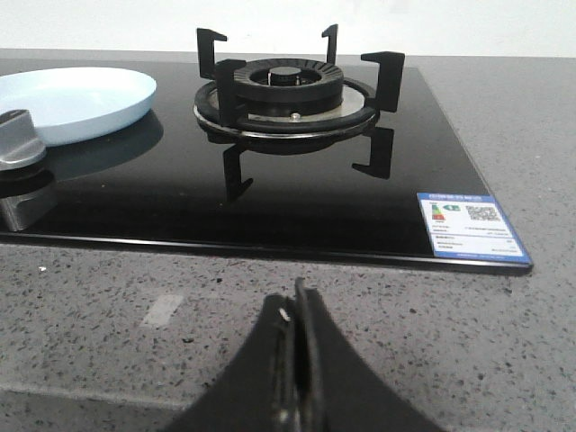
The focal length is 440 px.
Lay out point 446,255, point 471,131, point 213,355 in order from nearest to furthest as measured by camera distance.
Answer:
point 213,355, point 446,255, point 471,131

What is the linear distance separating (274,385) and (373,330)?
0.126m

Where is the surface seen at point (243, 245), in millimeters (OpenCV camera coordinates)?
(-22, 21, 236)

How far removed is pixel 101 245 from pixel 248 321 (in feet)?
0.327

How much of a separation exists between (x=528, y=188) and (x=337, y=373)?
0.280 meters

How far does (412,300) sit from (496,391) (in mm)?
52

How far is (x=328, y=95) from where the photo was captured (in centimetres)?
39.5

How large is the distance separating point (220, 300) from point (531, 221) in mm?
189

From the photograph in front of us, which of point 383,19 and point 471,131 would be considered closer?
point 471,131

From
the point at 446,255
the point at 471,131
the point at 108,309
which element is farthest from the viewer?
the point at 471,131

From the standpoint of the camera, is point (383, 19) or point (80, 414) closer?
point (80, 414)

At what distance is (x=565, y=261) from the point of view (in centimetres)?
23.3

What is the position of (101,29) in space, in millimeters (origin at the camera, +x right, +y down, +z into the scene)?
(-282, -271, 687)

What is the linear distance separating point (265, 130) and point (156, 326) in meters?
0.209

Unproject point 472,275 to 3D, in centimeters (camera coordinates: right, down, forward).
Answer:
(9.3, 3.5, 22.1)

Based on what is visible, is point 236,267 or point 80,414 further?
point 236,267

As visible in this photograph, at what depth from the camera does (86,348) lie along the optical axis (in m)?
0.182

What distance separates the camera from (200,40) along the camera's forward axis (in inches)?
18.01

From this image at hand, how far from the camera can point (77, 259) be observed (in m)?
0.233

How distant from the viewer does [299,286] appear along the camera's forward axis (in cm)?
10.7

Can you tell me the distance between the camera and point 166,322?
0.638 feet

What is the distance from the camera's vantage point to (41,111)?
42.0 centimetres

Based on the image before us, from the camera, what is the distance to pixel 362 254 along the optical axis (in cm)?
22.9
